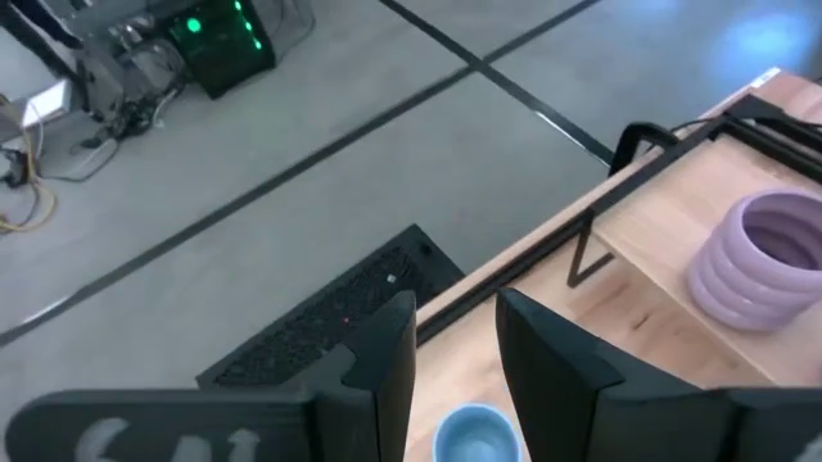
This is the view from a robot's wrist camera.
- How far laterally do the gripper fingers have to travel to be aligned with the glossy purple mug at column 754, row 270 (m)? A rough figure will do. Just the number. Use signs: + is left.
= -0.25
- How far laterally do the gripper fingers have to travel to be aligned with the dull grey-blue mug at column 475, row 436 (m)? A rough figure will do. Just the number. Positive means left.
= -0.06
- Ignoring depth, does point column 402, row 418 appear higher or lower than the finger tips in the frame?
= lower
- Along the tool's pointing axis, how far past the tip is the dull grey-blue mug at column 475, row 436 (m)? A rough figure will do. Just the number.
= 0.26
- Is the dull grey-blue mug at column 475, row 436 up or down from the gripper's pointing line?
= down
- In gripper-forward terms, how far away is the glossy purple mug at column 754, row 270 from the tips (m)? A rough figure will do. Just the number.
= 0.19
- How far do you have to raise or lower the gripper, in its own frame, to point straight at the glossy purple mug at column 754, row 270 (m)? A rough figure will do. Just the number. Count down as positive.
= 0.08
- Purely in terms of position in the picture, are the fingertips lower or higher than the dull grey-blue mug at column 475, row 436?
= higher
